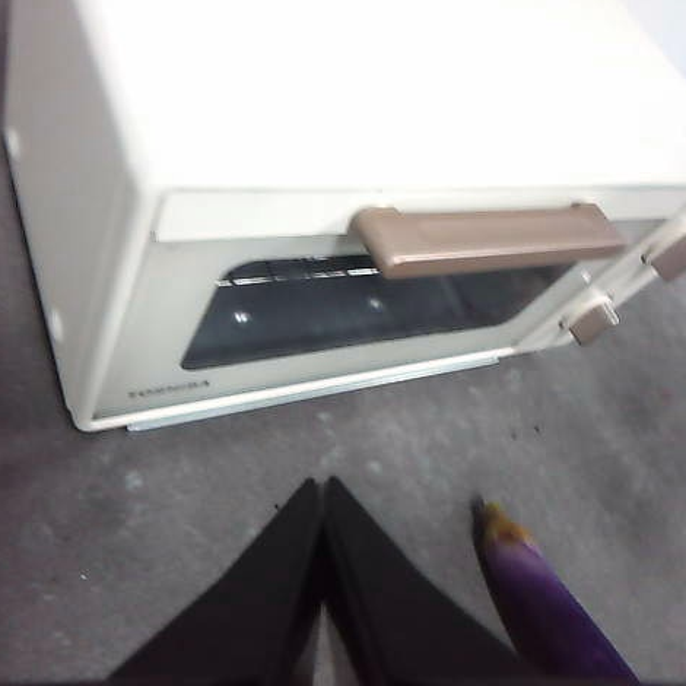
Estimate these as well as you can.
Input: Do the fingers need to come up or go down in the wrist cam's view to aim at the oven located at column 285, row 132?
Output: Up.
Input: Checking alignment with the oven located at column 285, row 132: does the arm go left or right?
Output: Left.
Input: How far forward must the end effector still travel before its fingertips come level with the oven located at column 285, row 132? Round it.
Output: 5 in.
